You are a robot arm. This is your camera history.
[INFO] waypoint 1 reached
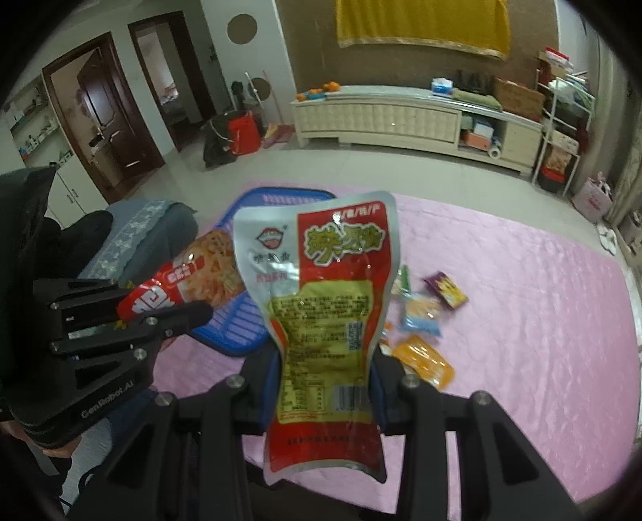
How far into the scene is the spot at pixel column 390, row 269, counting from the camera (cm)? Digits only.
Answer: 10.6
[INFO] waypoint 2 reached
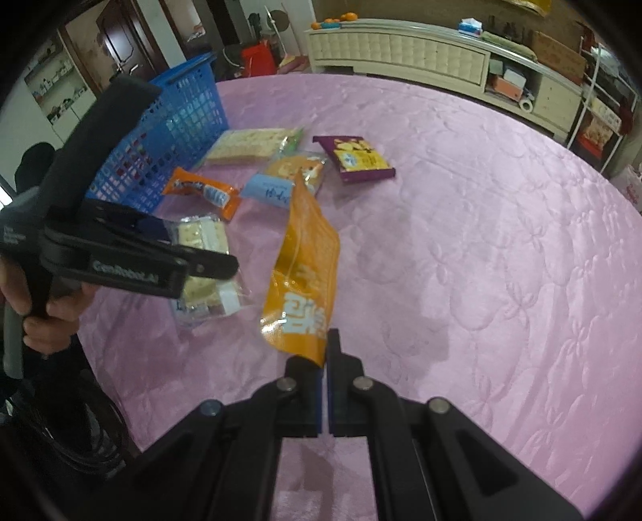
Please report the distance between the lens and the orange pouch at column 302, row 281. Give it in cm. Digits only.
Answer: 10.7
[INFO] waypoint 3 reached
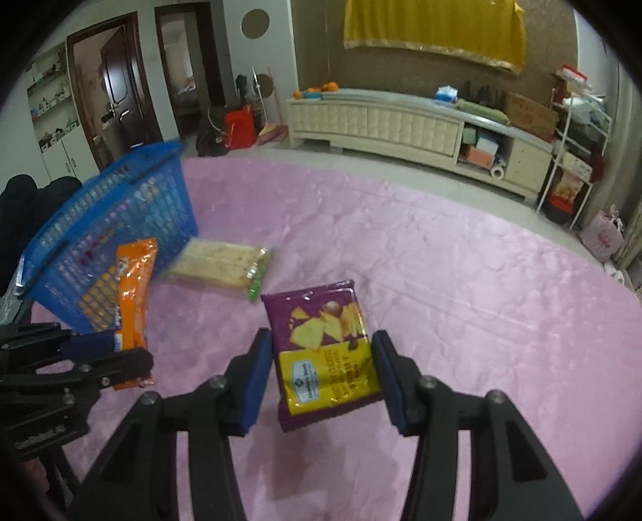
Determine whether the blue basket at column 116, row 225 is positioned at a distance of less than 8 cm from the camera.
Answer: No.
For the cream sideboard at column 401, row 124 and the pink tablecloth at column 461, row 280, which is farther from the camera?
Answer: cream sideboard
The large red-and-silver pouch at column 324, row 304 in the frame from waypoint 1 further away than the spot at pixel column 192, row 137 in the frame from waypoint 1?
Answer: No.
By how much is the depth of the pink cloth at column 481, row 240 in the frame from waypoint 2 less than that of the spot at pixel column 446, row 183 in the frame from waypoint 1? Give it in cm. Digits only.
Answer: 101.6
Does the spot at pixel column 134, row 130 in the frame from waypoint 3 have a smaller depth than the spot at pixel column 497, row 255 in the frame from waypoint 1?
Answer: No.
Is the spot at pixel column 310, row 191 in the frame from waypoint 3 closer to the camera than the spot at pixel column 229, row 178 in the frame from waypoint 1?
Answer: Yes.
